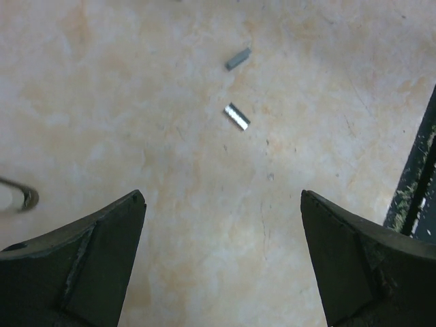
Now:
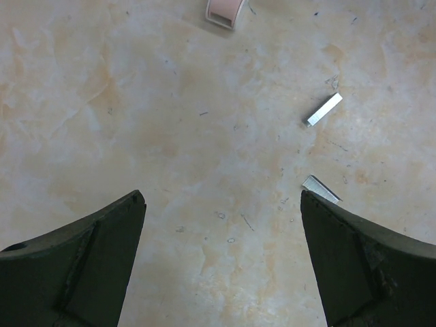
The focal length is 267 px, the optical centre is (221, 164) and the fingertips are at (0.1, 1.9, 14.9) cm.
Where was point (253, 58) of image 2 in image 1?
[193, 21]
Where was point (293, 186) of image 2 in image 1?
[216, 110]
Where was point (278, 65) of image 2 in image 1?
[211, 28]
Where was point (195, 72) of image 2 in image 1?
[151, 23]
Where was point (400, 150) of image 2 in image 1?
[291, 94]
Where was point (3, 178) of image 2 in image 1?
out of view
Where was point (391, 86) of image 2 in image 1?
[285, 51]
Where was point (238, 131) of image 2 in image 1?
[178, 68]
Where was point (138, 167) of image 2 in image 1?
[98, 85]
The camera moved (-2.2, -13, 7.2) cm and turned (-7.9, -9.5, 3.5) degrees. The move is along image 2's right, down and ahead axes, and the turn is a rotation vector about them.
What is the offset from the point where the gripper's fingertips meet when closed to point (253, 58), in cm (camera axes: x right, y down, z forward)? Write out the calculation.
Match in image 1: (193, 21)
Lens distortion: small
Corrected for the turn = (193, 21) rotated by (7.9, 9.5, -3.5) degrees = (226, -28)
Shift in y = -28 − 58 = -86 px
Pixels from centre = -28 − 164 = -192 px
Depth = (focal length × move down − pixels from centre × move ahead) / shift = (267 × (-13) − (-192) × 7.2) / (-86) = (-3471 − (-1382.4)) / (-86) = -2088.6 / (-86) = 24.3 cm
Right of the camera = (x − centre x) × depth / focal length = (253 − 221) × 24.3 / 267 = 2.9 cm
Down from the camera = (y − centre y) × depth / focal length = (58 − 164) × 24.3 / 267 = -9.6 cm
From the fingertips = (right, down, depth) − fingertips = (2.9, -9.6, 24.3) − (0.1, 1.9, 14.9) = (2.8, -11.5, 9.4) cm
Between the fingers? no
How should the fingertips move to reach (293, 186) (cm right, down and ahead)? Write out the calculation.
Match in image 1: (216, 110)
Lens distortion: small
Corrected for the turn = (216, 110) rotated by (7.9, 9.5, -3.5) degrees = (257, 69)
Shift in y = 69 − 186 = -117 px
Pixels from centre = 69 − 164 = -95 px
Depth = (focal length × move down − pixels from centre × move ahead) / shift = (267 × (-13) − (-95) × 7.2) / (-117) = (-3471 − (-684)) / (-117) = -2787 / (-117) = 23.8 cm
Right of the camera = (x − centre x) × depth / focal length = (293 − 221) × 23.8 / 267 = 6.4 cm
Down from the camera = (y − centre y) × depth / focal length = (186 − 164) × 23.8 / 267 = 2.0 cm
From the fingertips = (right, down, depth) − fingertips = (6.4, 2.0, 23.8) − (0.1, 1.9, 14.9) = (6.3, 0.1, 8.9) cm
Between the fingers? no
